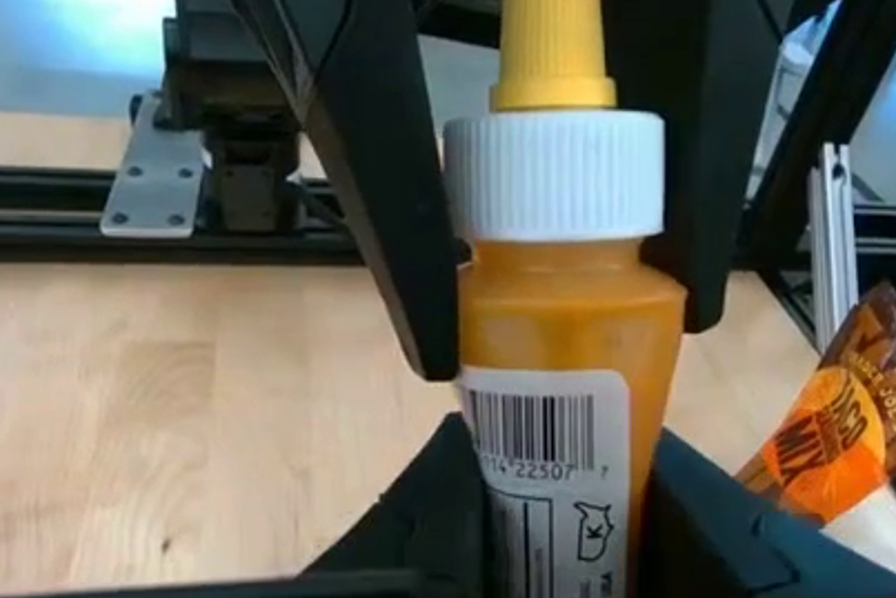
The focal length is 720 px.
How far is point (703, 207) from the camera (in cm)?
8.8
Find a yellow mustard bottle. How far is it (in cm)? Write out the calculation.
Position in the image: (572, 314)
Edges: (461, 313), (683, 300)
Apparent span = √((683 - 461)² + (313 - 300)²) = 222 px
Actual span ≈ 2.6 cm
Depth = focal length · actual span / apparent span = 720 · 2.6 / 222 = 8.4 cm
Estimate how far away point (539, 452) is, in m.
0.08
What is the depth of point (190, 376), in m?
0.37
